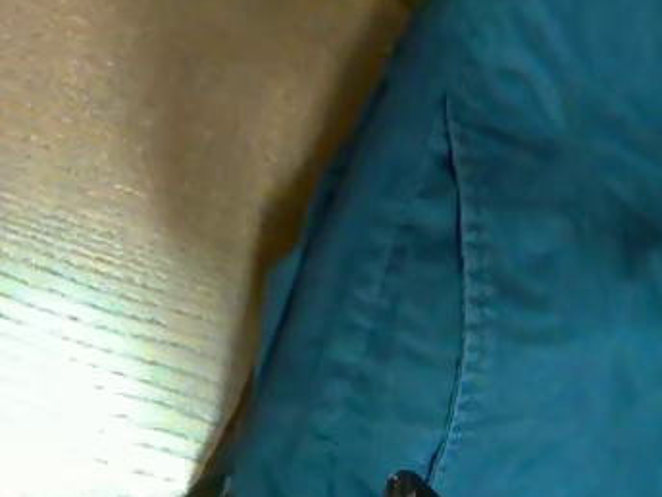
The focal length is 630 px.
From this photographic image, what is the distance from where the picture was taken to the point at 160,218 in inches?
8.11

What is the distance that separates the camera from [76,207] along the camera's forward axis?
7.81 inches

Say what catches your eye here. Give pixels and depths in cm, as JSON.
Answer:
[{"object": "navy cloth", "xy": [616, 262], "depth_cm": 24.3}]

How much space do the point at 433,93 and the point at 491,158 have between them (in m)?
0.032

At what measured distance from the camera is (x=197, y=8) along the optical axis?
0.203m

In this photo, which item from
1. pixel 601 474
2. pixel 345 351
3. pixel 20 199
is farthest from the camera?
pixel 601 474

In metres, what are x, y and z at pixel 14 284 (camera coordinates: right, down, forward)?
(-0.101, 0.011, 0.195)

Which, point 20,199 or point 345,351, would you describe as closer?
point 20,199

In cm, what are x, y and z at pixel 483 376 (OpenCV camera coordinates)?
(5.6, 4.7, 22.7)

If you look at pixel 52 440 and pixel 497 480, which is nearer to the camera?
pixel 52 440

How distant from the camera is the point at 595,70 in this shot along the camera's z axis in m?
0.238

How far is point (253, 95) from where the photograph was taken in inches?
8.29

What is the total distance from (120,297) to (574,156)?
0.173 metres

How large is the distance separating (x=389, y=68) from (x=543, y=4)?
60mm

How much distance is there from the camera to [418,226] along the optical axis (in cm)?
22.5

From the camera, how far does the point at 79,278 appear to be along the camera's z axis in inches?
7.90

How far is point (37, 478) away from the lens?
0.666 ft
